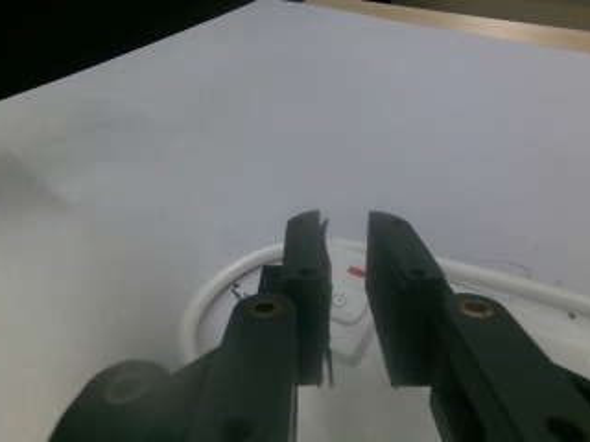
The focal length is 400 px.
What depth does the camera see the spot at pixel (x=308, y=37) at? -> approximately 15.8 inches
What depth does the camera see the spot at pixel (x=373, y=199) at? -> approximately 8.2 inches
What depth does the camera see the spot at pixel (x=502, y=78) at? -> approximately 11.2 inches
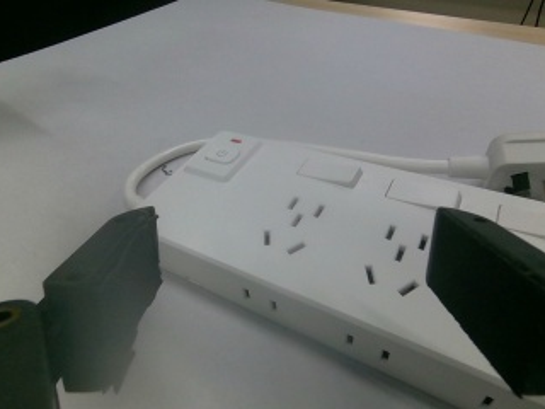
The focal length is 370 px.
What depth does the camera see the spot at pixel (x=208, y=104) at? -> approximately 12.0 inches
What depth does the camera see the spot at pixel (x=360, y=213) at? -> approximately 6.3 inches
What depth does the camera see the spot at pixel (x=453, y=62) at? -> approximately 12.5 inches
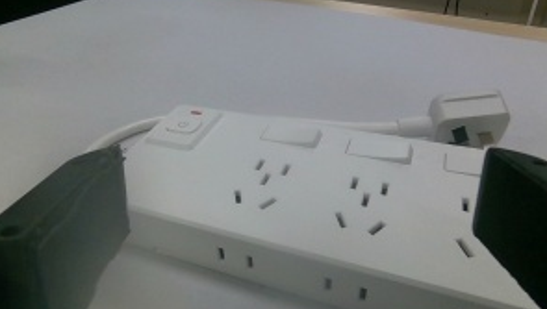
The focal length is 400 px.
What depth does the camera see the spot at pixel (x=319, y=110) at? -> approximately 10.9 inches
What depth does the camera see the spot at pixel (x=364, y=52) at? -> approximately 13.9 inches
What depth does the camera see the spot at pixel (x=486, y=2) at? -> approximately 52.2 inches
